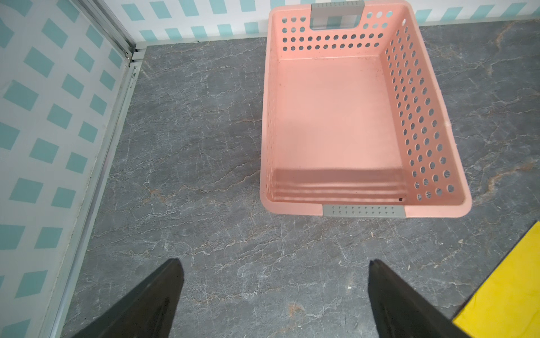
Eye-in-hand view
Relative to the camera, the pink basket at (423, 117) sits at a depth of 244 millimeters.
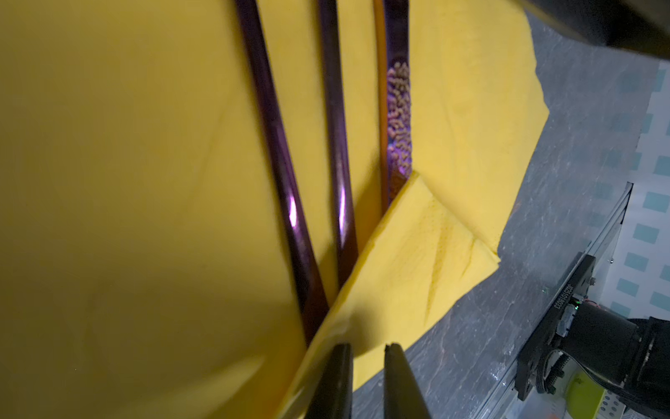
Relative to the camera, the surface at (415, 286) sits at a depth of 108 millimeters.
